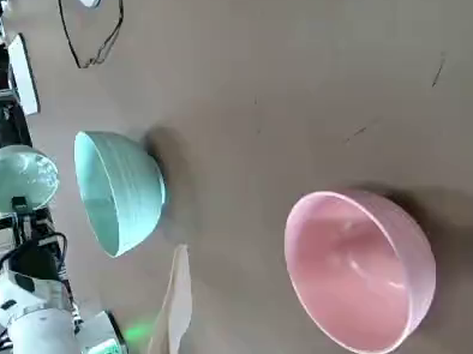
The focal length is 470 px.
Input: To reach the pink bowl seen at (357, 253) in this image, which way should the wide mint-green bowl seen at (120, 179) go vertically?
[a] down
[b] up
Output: a
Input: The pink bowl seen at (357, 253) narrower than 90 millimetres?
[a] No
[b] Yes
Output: a
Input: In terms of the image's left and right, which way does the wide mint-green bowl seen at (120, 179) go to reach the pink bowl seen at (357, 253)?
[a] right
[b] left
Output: a
